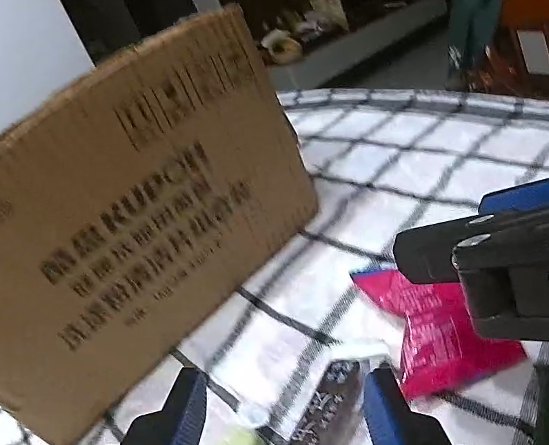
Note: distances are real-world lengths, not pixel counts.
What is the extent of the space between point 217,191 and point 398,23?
2.990m

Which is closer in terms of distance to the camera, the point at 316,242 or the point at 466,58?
the point at 316,242

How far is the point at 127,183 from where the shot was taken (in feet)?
0.638

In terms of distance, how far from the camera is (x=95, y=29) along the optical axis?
123.60 inches

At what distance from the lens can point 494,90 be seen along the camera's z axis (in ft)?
1.606

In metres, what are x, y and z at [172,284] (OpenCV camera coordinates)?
(-0.056, 0.033, 0.224)

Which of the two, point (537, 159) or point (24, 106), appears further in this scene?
point (24, 106)

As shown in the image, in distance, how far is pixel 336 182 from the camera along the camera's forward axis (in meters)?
0.318

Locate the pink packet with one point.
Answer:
(434, 347)

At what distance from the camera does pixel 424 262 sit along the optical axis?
0.125 meters

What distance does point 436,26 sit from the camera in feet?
9.961

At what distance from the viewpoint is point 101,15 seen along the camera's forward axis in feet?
10.119

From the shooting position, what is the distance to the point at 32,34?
1.085 meters

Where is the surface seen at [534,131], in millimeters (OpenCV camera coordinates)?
(198, -75, 278)

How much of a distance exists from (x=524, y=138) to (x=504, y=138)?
0.053ft

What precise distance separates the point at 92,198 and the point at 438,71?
263.6 cm

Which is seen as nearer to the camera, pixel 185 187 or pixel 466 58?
pixel 185 187

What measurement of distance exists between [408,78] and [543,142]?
95.57 inches

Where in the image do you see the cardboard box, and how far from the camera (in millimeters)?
(103, 230), 191 millimeters
